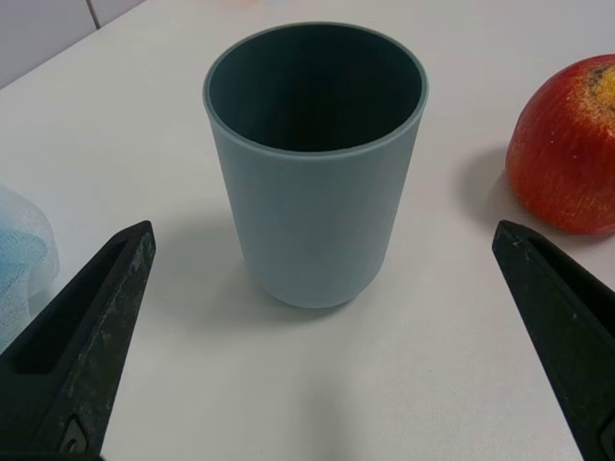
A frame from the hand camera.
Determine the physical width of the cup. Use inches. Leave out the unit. 2.6
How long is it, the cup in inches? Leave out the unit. 4.2
